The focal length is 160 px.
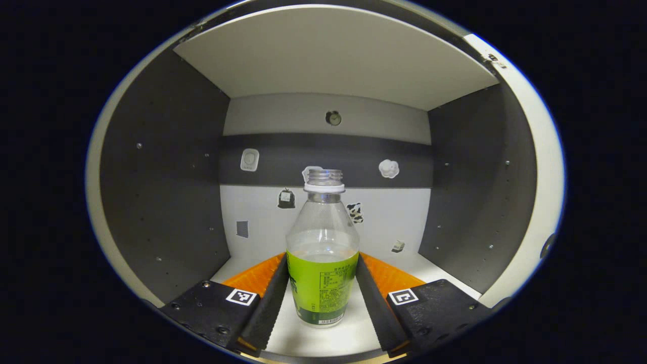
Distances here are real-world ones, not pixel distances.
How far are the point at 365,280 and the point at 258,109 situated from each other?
360 mm

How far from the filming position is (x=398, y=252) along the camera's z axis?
334 millimetres

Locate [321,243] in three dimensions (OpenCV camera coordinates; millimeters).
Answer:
(-1, 48, 108)

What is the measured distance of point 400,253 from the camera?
1.101 ft

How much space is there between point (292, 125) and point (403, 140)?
0.241m

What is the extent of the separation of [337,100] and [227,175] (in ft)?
0.942

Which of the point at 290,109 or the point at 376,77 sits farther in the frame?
the point at 290,109

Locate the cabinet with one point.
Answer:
[162,202]

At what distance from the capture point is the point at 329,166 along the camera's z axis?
302 mm

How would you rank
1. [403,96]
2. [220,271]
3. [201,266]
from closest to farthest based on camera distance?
1. [201,266]
2. [220,271]
3. [403,96]

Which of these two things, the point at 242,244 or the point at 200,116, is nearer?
the point at 200,116

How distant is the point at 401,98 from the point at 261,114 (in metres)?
0.308

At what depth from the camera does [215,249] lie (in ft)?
0.810

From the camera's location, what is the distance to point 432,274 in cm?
23.5

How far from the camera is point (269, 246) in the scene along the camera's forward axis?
301mm

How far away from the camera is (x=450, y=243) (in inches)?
9.21

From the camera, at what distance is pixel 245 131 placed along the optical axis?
0.284 meters

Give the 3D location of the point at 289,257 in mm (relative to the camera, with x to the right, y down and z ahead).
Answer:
(-27, 67, 116)

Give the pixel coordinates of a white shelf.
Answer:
[328, 55]
